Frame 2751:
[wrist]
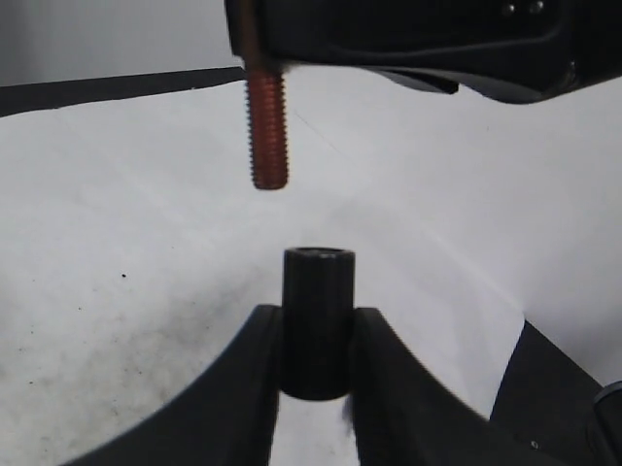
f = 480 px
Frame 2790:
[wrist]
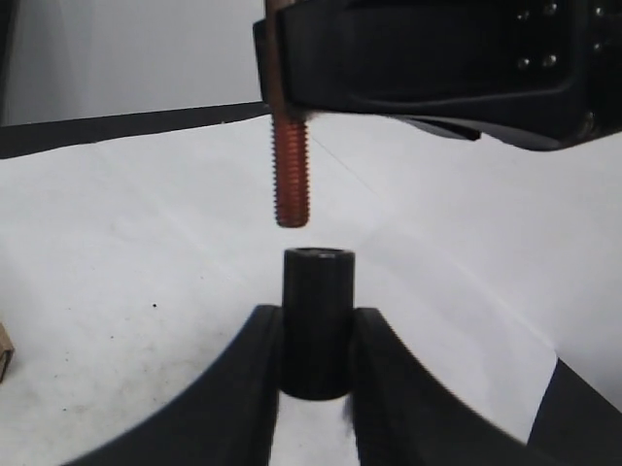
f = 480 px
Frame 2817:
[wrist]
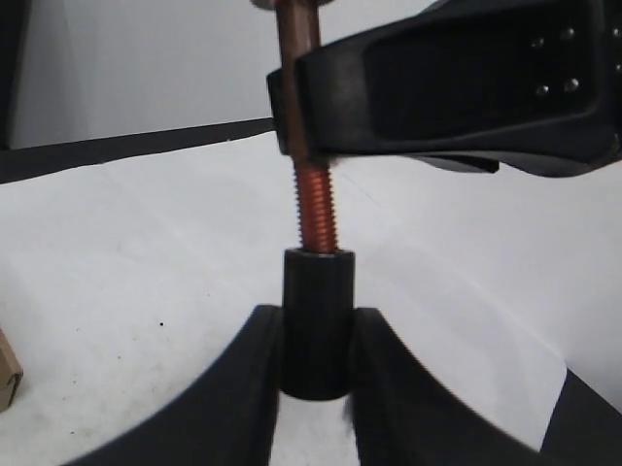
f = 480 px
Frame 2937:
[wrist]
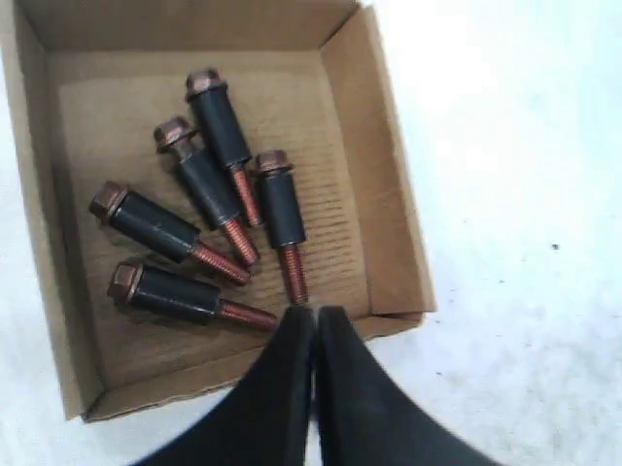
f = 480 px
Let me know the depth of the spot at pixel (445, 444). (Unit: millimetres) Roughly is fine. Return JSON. {"value_mm": 64}
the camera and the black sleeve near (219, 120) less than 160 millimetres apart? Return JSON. {"value": false}
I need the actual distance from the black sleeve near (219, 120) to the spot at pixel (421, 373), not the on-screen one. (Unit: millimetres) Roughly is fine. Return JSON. {"value_mm": 196}
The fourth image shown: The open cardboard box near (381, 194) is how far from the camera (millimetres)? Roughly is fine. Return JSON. {"value_mm": 282}
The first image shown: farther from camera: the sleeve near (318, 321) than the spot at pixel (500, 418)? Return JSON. {"value": false}
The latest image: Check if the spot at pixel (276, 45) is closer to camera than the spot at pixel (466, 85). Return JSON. {"value": true}
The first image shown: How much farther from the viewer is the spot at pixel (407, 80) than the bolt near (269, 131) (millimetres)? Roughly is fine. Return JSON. {"value_mm": 36}
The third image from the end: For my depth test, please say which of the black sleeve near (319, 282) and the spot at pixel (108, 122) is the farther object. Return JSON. {"value": "spot at pixel (108, 122)"}
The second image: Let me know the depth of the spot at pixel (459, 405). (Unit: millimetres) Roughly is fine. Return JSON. {"value_mm": 76}
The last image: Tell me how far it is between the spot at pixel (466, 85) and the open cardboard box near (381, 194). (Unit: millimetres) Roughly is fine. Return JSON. {"value_mm": 146}
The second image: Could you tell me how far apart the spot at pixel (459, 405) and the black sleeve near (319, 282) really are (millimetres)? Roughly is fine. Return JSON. {"value_mm": 43}
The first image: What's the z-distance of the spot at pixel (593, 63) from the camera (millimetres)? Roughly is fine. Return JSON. {"value_mm": 117}
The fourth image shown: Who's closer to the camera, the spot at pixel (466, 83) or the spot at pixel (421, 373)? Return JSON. {"value": "spot at pixel (421, 373)"}
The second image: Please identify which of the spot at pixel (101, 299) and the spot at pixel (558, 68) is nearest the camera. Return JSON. {"value": "spot at pixel (558, 68)"}
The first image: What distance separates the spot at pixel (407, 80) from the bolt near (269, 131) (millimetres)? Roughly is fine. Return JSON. {"value_mm": 58}
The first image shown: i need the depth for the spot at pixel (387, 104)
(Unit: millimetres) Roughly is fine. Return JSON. {"value_mm": 742}
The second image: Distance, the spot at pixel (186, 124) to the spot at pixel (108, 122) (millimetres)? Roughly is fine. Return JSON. {"value_mm": 111}
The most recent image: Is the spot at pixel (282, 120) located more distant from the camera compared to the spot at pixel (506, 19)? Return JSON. {"value": false}
